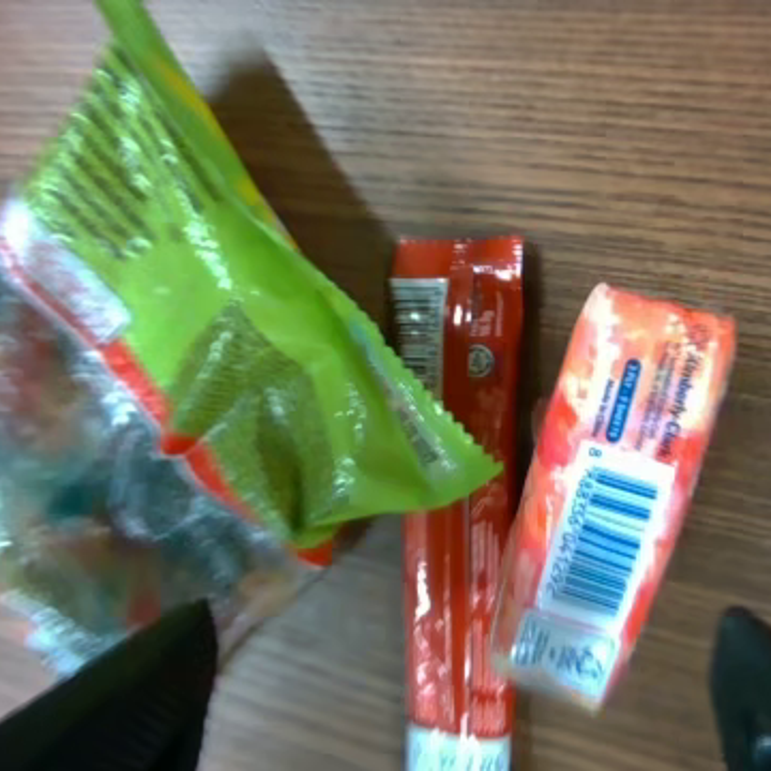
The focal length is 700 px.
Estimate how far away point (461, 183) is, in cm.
17.2
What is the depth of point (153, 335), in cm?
17.1
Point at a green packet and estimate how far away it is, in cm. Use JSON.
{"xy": [142, 247], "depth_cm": 16.9}
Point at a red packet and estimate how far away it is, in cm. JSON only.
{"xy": [652, 350], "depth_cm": 11.4}
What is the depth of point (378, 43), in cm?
17.5
